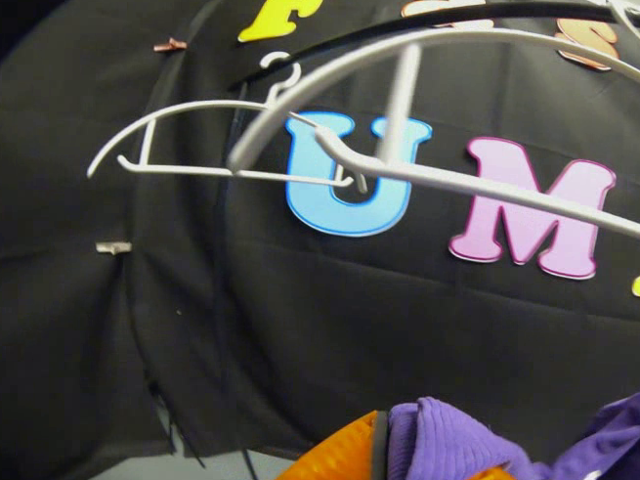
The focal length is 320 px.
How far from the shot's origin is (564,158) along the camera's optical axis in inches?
19.13

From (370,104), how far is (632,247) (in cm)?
66.5

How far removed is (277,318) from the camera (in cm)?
77.5

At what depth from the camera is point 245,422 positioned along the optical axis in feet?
2.930

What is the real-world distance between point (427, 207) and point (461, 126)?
210mm

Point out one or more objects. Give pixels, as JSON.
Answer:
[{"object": "black rail", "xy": [548, 11]}]

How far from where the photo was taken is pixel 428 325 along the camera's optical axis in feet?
2.114

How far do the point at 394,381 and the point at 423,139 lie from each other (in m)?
0.663

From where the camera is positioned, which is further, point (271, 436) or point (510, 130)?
point (271, 436)

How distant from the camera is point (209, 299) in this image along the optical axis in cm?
82.5

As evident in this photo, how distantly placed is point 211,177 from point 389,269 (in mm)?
528

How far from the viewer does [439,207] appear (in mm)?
592

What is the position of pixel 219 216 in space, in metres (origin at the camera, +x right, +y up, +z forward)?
(-0.164, 0.044, 0.488)

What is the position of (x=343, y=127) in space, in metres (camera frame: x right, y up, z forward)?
(0.040, 0.275, 0.635)

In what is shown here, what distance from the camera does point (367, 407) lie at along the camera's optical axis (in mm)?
746

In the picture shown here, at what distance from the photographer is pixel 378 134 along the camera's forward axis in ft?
2.009

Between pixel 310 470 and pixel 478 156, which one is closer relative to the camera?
pixel 310 470

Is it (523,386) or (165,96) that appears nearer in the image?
(523,386)
